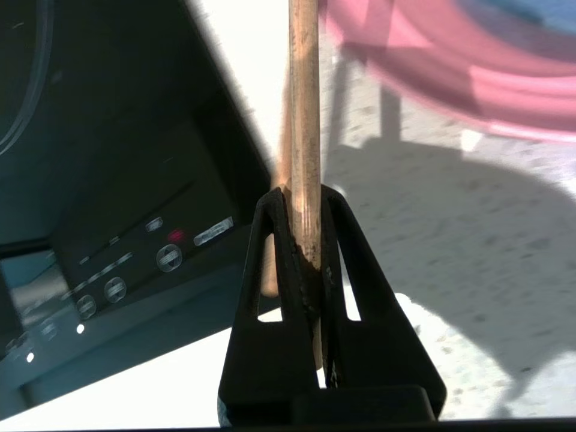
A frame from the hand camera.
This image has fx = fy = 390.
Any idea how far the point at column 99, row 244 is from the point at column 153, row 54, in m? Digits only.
0.109
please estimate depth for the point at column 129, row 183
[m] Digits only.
0.202
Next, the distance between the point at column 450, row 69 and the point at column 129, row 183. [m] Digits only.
0.159
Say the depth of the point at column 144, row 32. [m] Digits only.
0.189
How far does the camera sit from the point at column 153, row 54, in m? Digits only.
0.188
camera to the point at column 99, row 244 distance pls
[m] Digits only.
0.218
